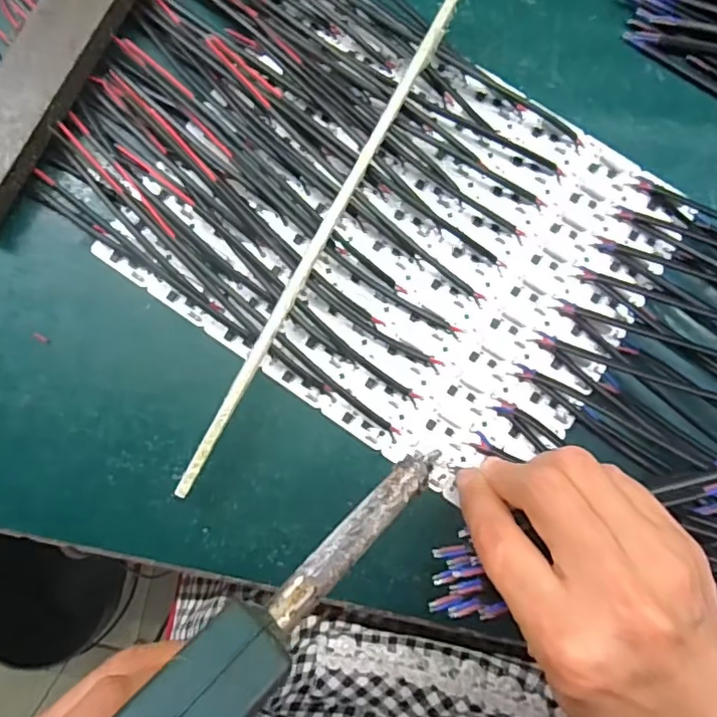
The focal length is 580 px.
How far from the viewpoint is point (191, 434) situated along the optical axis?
0.279 metres

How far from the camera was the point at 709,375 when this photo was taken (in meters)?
0.294

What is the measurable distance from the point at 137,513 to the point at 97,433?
0.043 metres

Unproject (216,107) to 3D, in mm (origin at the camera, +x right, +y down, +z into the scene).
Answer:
(-73, -130, 281)

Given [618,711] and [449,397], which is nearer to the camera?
[618,711]

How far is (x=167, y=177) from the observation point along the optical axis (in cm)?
27.9

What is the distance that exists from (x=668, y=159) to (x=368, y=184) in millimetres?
160

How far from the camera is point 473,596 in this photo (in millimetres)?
235

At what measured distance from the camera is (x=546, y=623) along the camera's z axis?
0.206 meters

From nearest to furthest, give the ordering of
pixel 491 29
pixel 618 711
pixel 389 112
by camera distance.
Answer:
pixel 618 711 < pixel 389 112 < pixel 491 29

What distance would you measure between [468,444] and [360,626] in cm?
13.7

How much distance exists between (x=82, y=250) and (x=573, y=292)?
249 millimetres

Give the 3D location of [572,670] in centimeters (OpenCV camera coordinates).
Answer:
(6.7, 9.7, 19.8)

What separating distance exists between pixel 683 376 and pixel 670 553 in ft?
0.371

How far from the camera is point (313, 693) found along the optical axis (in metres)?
0.310

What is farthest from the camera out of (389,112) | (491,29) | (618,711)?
(491,29)

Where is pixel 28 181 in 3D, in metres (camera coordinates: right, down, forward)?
(-0.167, -0.091, 0.276)

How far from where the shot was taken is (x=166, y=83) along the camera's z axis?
11.00 inches

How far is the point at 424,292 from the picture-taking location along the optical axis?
0.290 metres

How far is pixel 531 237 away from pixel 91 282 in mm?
224

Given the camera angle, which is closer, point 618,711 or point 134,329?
point 618,711

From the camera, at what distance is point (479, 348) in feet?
0.952
